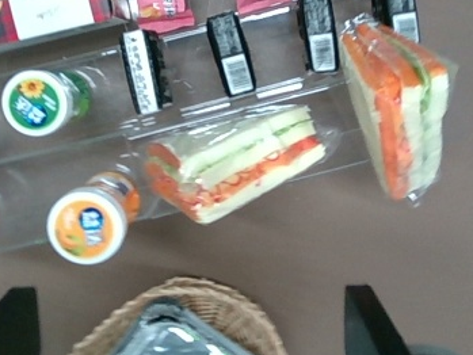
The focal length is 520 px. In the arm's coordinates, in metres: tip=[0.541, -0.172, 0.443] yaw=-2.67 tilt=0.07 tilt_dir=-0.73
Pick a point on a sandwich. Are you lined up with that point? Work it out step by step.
Sandwich: at (216, 168)
Where the gripper would land: (225, 167)
Offset right in the picture ≈ -0.006 m
Offset up in the picture ≈ 0.000 m
Picture right, in the arm's axes = (cos(yaw), sin(yaw)) = (cos(-2.67), sin(-2.67)) = (-0.891, -0.454)
Picture up, in the arm's axes = (-sin(yaw), cos(yaw)) = (0.454, -0.891)
Move = offset right · picture right + offset up · picture up = -0.006 · (-0.891, -0.454) + 0.000 · (0.454, -0.891) = (0.005, 0.003) m
Goal = tip + move = (0.541, -0.172) + (0.005, 0.003) = (0.546, -0.169) m
Length of the move = √(0.005² + 0.003²) = 0.006 m
Lined up (within 0.02 m)? 0.006 < 0.02, so yes
